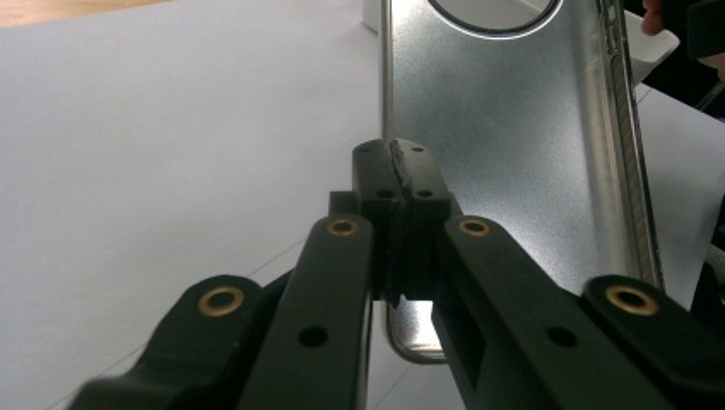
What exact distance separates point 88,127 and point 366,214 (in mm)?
249

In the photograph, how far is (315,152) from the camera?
0.273 metres

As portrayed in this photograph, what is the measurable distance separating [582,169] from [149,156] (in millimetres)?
248

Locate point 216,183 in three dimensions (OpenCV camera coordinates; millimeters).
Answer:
(-94, -14, 238)

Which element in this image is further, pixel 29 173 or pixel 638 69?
pixel 638 69

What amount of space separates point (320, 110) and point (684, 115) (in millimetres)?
432

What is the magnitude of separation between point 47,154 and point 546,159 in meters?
0.281

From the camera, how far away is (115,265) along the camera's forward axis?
0.191 metres

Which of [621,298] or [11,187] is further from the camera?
[11,187]

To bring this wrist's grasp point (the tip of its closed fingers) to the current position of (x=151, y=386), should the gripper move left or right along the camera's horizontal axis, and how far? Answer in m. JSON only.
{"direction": "left", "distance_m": 0.030}

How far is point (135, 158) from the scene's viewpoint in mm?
238

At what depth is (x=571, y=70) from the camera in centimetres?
17.1

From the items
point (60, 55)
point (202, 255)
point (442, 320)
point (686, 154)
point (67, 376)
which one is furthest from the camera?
point (686, 154)

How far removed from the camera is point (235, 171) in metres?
0.247

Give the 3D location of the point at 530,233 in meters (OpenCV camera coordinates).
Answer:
(0.065, 0.011, 0.143)

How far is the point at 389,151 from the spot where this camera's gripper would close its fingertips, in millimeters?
15

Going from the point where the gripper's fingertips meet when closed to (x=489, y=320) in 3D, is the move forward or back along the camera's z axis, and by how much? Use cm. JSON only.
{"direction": "back", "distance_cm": 4.6}

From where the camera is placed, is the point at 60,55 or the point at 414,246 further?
the point at 60,55

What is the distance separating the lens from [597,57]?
0.556 ft

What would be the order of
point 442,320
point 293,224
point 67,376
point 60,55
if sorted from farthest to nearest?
point 60,55 → point 293,224 → point 67,376 → point 442,320

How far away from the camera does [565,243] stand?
143mm

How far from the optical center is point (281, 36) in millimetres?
371

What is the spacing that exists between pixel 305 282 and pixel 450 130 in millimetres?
117

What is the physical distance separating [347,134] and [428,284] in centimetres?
21.8

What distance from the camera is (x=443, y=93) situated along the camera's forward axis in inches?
6.58

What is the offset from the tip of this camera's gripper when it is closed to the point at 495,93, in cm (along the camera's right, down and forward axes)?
(5.5, -4.6, 6.0)

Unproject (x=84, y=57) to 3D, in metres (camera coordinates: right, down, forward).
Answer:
(-0.220, -0.118, 0.292)
